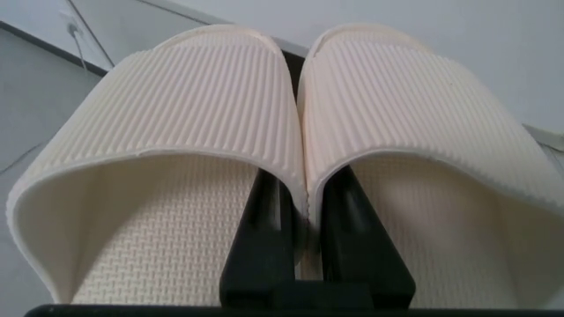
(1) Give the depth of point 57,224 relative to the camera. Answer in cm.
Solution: Around 14.3 cm.
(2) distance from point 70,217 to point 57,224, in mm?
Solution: About 6 mm, straight-line.
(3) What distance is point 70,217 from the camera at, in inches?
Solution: 5.8 in, roughly.
